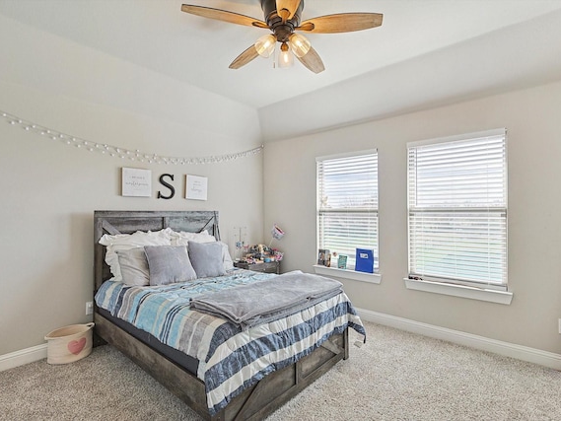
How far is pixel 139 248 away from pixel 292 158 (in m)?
2.39

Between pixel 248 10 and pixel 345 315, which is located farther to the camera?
pixel 345 315

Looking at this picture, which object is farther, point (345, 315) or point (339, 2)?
point (345, 315)

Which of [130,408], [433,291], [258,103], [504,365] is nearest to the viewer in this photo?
[130,408]

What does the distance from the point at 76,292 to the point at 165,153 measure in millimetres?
1717

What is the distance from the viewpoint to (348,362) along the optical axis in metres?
2.56

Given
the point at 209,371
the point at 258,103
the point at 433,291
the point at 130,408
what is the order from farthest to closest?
the point at 258,103, the point at 433,291, the point at 130,408, the point at 209,371

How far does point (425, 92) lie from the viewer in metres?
2.91

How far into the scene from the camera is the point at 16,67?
253 centimetres

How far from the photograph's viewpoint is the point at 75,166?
2.95m

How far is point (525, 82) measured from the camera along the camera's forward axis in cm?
250

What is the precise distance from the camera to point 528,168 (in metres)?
2.54

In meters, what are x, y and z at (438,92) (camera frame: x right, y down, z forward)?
(1.56, -1.16, 2.86)

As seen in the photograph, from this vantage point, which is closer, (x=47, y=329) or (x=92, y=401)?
(x=92, y=401)

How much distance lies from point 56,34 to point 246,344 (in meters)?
2.78

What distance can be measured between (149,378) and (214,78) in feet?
9.35

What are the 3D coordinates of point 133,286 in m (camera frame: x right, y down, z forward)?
(-1.26, 0.65, 2.60)

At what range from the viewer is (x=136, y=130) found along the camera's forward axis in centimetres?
335

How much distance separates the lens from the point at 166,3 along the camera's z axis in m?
2.07

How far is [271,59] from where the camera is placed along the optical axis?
2806 mm

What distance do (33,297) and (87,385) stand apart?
100 cm

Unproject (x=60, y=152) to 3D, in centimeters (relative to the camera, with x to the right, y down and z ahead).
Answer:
(-206, -55, 287)

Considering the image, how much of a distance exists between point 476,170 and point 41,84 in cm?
409
